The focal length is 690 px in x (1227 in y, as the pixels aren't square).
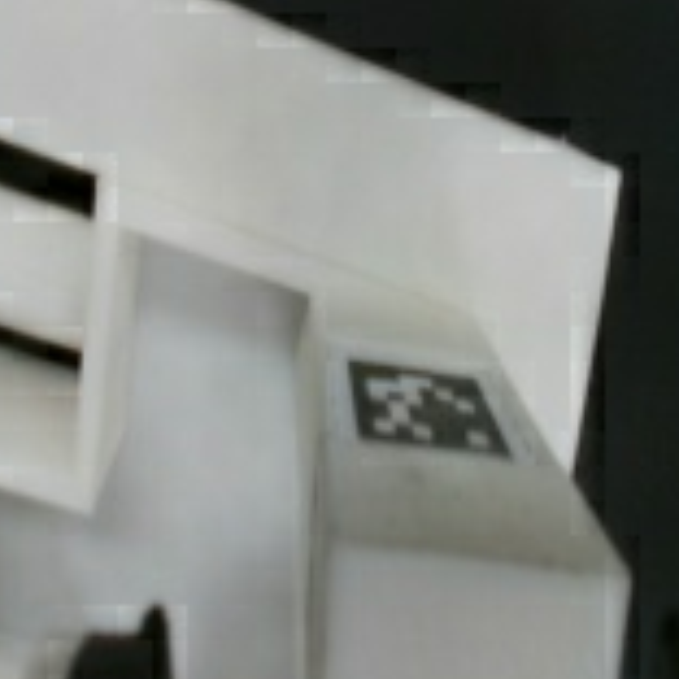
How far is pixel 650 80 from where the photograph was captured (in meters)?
0.151

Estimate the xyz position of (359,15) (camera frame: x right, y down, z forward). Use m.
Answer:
(0.004, -0.039, 0.145)

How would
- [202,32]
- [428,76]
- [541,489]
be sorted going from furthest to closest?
[428,76]
[202,32]
[541,489]

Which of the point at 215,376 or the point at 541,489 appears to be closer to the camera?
the point at 541,489

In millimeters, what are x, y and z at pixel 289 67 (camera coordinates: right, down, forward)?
(-9, -26, 118)

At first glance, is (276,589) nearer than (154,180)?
No

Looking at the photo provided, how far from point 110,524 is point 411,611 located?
0.353ft

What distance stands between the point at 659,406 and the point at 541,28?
59 millimetres

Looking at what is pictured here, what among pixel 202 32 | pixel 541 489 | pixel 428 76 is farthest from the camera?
pixel 428 76

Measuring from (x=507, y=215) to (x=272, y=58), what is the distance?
1.76 inches

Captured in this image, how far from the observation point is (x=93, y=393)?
0.414ft

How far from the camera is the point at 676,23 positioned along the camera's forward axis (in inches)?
5.88

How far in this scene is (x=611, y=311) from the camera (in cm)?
15.8

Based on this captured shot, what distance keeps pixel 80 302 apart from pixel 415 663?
91 millimetres

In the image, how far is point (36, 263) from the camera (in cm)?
13.3

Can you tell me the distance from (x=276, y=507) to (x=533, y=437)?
3.15 inches

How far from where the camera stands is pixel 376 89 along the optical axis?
119 millimetres

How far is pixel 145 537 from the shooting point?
15.8 centimetres

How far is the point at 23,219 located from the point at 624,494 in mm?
137

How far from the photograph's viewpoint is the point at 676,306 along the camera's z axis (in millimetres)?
159

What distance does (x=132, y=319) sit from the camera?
148 millimetres

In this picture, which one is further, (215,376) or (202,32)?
(215,376)

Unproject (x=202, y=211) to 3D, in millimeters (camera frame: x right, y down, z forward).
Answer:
(-24, -13, 121)
